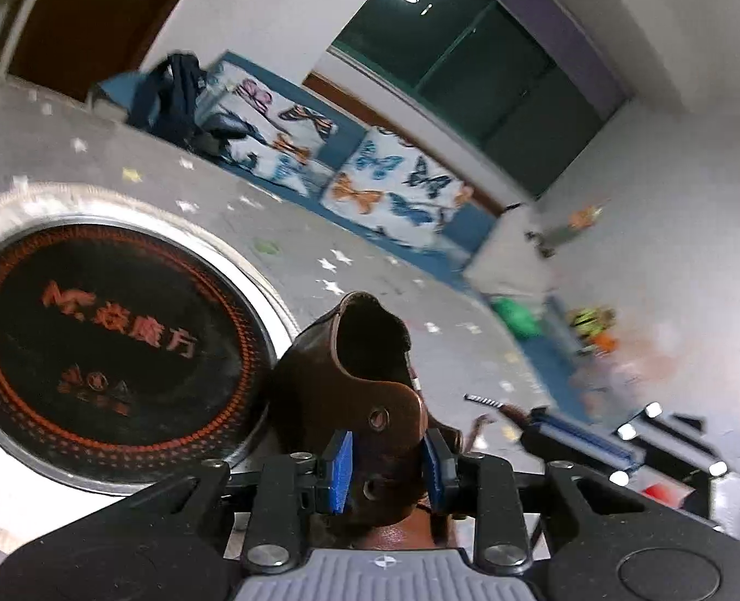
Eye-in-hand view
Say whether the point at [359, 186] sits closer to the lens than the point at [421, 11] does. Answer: yes
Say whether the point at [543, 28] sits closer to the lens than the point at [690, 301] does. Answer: no
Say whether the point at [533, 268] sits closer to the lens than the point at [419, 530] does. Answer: no
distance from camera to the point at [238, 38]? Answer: 1.52 meters
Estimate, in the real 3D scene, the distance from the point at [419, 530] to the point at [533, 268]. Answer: 2.28 meters
